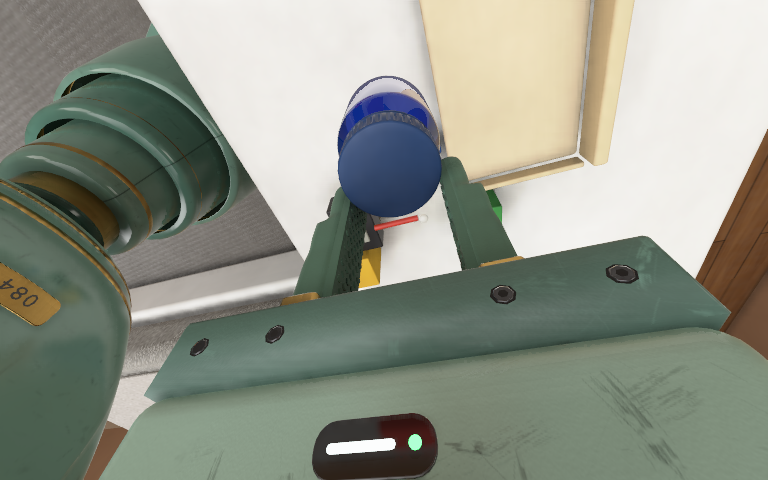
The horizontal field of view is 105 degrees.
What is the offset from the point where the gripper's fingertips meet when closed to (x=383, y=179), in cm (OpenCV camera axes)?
(-0.8, 0.0, -2.4)

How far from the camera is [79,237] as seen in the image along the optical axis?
0.986ft

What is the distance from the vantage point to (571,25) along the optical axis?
244 mm

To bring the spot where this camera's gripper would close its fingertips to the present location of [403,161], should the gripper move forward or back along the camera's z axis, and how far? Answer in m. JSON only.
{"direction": "back", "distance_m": 0.028}

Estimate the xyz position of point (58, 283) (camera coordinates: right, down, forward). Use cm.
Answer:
(-28.9, 3.9, 26.4)

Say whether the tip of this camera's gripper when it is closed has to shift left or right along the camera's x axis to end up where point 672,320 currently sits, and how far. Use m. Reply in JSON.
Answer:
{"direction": "right", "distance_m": 0.036}

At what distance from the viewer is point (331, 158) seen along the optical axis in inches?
14.59

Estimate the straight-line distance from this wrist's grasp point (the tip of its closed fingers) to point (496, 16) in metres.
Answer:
0.199

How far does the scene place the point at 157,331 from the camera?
1.240 m

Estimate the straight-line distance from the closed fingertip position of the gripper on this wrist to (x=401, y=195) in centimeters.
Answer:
2.0

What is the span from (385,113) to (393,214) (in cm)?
4.3

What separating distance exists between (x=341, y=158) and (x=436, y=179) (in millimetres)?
41

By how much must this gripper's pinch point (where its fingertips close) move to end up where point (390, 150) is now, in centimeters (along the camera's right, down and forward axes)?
(-0.5, -1.0, -3.1)

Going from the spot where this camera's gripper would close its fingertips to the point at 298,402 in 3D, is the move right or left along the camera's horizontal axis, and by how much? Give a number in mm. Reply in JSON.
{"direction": "left", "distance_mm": 23}

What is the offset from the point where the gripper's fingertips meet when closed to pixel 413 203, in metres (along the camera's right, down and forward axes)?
(0.005, 0.009, -0.016)

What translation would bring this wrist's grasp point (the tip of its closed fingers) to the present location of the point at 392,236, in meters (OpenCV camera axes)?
(0.005, 0.021, 0.295)

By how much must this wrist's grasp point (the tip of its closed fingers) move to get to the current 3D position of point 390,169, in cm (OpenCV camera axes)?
(-0.5, -0.4, -2.6)

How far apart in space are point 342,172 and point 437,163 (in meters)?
0.040

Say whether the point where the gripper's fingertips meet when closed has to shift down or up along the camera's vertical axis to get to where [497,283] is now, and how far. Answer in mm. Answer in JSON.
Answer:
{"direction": "down", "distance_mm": 35}

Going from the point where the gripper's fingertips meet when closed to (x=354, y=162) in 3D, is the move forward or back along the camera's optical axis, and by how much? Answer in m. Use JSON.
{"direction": "back", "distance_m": 0.028}
